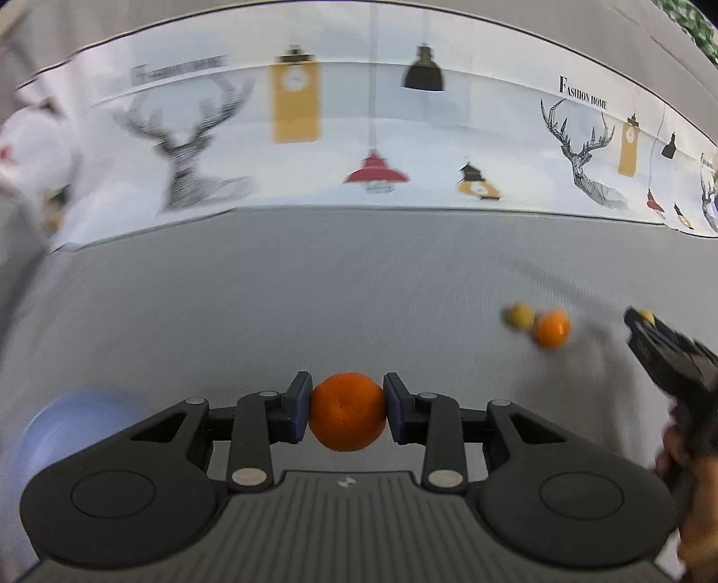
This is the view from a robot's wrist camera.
the round orange @ (347, 415) distance from lens (millimetres)	119
the surface at (333, 466) ↔ the surface at (551, 450) distance (millimetres)	187
the surface at (255, 225) camera range (millimetres)	346
Distance (the surface at (88, 250), the round orange @ (347, 415)) (millimetres)	395
farther target (the surface at (107, 182), the surface at (515, 311))	surface at (107, 182)
